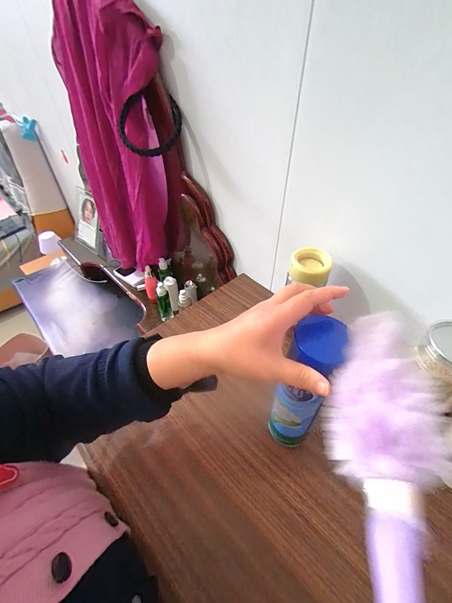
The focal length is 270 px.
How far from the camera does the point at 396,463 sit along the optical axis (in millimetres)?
180

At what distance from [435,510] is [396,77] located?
609mm

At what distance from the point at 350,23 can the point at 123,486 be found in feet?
2.274

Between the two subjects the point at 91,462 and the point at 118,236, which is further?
the point at 118,236

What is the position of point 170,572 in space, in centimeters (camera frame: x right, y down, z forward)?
(-6.7, 32.6, 32.2)

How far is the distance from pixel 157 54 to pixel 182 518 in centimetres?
81.7

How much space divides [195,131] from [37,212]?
1.731m

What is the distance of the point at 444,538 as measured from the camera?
0.346 m

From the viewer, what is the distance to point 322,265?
17.59 inches

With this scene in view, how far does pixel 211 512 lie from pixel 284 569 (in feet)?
0.343

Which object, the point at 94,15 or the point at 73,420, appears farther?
the point at 94,15

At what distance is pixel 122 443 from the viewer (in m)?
0.417

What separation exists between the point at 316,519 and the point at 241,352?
0.282 m

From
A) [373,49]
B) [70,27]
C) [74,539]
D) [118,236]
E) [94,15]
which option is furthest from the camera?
[118,236]

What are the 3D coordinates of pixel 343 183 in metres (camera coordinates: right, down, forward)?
(0.224, -0.224, 0.507)

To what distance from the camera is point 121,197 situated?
3.001ft

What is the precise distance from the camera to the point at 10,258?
191.9 cm

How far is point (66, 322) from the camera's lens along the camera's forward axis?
3.757 feet

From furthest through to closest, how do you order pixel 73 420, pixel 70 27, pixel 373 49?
pixel 70 27 > pixel 373 49 > pixel 73 420

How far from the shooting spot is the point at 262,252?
0.732 m

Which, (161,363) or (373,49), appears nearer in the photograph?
(161,363)

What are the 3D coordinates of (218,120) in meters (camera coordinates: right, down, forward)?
(-0.017, -0.395, 0.585)

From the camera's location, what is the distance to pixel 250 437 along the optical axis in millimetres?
428
